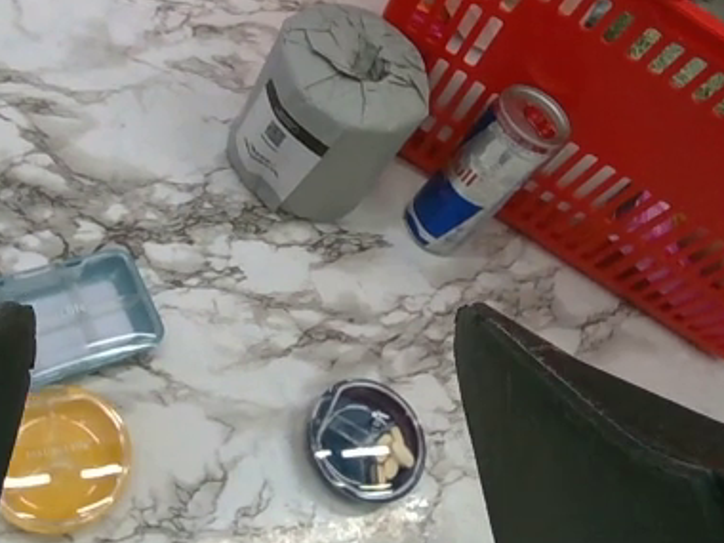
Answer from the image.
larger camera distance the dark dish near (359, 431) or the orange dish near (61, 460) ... The dark dish.
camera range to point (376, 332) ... 51.7 centimeters.
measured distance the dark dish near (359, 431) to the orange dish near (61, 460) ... 17.2 centimeters.
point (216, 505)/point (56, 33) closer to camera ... Point (216, 505).
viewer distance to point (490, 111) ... 48.7 centimeters.
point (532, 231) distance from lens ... 61.2 centimeters.
